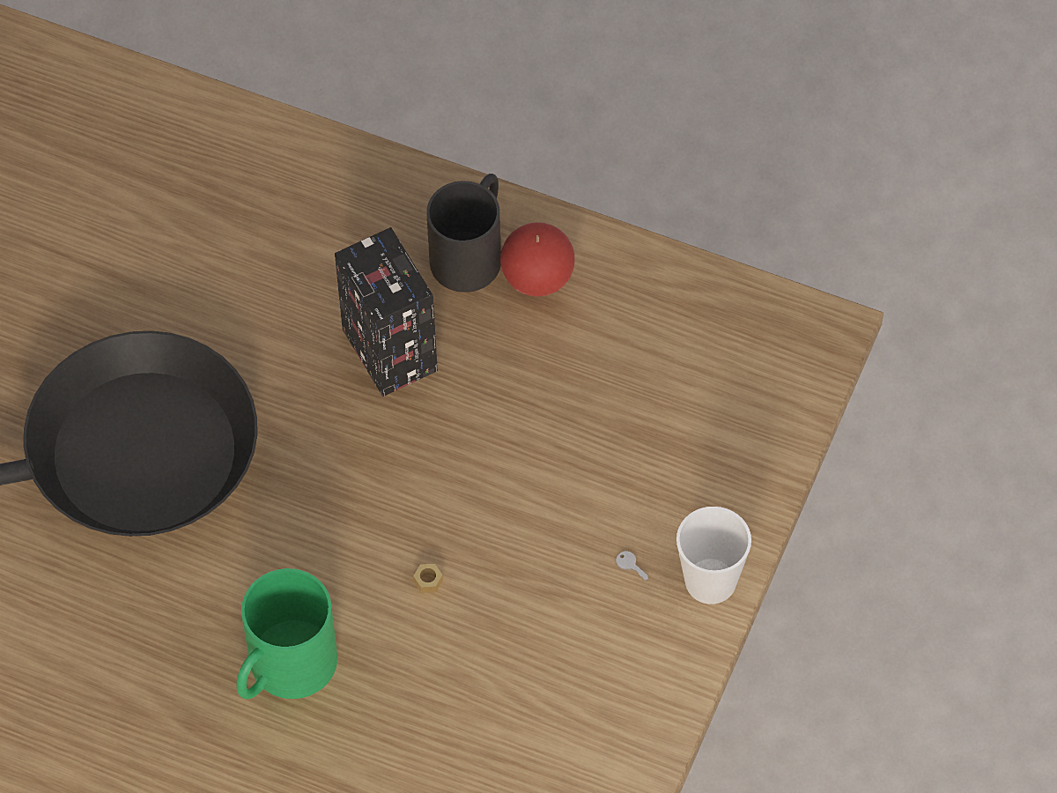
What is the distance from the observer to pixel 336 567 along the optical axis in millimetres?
3816

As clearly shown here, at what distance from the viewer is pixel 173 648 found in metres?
3.774

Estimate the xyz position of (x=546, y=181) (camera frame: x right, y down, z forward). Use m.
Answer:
(0.024, -0.284, 4.984)

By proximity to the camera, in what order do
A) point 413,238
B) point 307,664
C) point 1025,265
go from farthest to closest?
point 1025,265
point 413,238
point 307,664

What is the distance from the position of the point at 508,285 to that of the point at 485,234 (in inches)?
4.02

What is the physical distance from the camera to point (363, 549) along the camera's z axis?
3826mm

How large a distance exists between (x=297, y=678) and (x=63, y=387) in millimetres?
426

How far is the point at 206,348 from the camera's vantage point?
3.892 metres

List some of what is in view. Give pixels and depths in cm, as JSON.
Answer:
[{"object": "key", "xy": [630, 564], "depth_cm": 381.2}, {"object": "nut", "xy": [425, 571], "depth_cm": 380.5}]

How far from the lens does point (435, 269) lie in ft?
13.004

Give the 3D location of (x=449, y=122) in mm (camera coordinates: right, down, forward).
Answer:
(-106, -366, 5032)

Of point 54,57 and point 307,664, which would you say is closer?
point 307,664

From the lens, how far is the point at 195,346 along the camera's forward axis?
12.783ft

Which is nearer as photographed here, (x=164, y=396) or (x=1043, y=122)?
(x=164, y=396)

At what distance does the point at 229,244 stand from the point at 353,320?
8.14 inches

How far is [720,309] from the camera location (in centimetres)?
396.1

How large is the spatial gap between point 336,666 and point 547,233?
0.515 metres

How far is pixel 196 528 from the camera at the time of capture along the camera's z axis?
3.840 m
